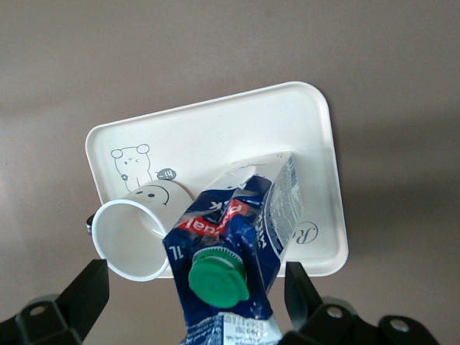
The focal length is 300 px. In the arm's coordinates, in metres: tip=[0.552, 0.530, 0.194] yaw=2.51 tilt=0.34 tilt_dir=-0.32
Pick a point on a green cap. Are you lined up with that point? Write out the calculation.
Green cap: at (216, 277)
Going straight down, the gripper lands at: (199, 269)
Error right in the picture ≈ 0.010 m
Error up in the picture ≈ -0.002 m
Picture right, in the arm's axes = (cos(yaw), sin(yaw)) = (cos(2.51), sin(2.51)) = (-0.807, 0.590)
Picture up, in the arm's axes = (-sin(yaw), cos(yaw)) = (-0.590, -0.807)
Move = error right · picture right + error up · picture up = 0.010 · (-0.807, 0.590) + (-0.002) · (-0.590, -0.807) = (-0.007, 0.008) m
New position = tip + move = (0.552, 0.530) + (-0.007, 0.008) = (0.545, 0.538) m
Distance to move = √((-0.007)² + 0.008²) = 0.011 m
Lined up (within 0.02 m)? 0.011 < 0.02, so yes
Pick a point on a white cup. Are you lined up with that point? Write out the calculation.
White cup: at (130, 226)
Going straight down, the gripper lands at: (199, 269)
Error right in the picture ≈ -0.163 m
Error up in the picture ≈ -0.070 m (measured in the arm's xy plane; from this camera angle, the point appears above the landing spot)
Picture right, in the arm's axes = (cos(yaw), sin(yaw)) = (cos(2.51), sin(2.51)) = (-0.807, 0.590)
Picture up, in the arm's axes = (-sin(yaw), cos(yaw)) = (-0.590, -0.807)
Move = error right · picture right + error up · picture up = -0.163 · (-0.807, 0.590) + (-0.070) · (-0.590, -0.807) = (0.173, -0.040) m
New position = tip + move = (0.552, 0.530) + (0.173, -0.040) = (0.725, 0.490) m
Distance to move = √(0.173² + (-0.040)²) = 0.178 m
Lined up (within 0.02 m)? 0.178 ≥ 0.02, so no
